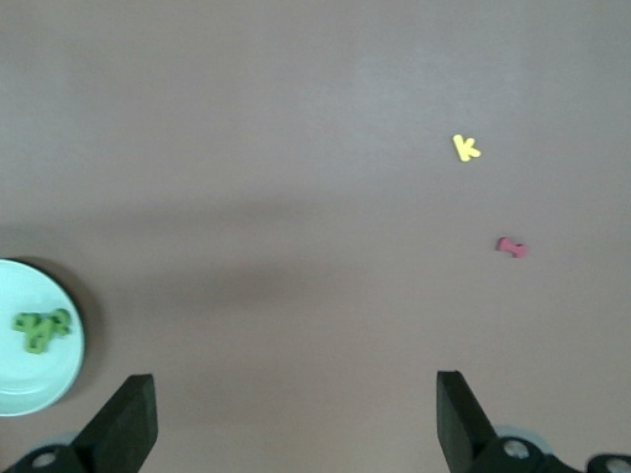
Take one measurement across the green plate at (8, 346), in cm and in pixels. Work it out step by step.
Real span ≈ 19.4 cm
Endpoints: (8, 261), (8, 415)
Apparent span = 415 - 261 = 154 px
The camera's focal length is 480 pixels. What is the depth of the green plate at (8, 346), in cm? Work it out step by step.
Distance from the camera = focal length × real span / apparent span = 480 × 19.4 / 154 = 60.5 cm
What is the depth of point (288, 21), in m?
0.56
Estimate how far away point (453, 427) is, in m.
0.13
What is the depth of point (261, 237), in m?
0.59
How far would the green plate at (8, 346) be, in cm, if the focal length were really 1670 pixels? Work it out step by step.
Distance from the camera = focal length × real span / apparent span = 1670 × 19.4 / 154 = 210.4 cm
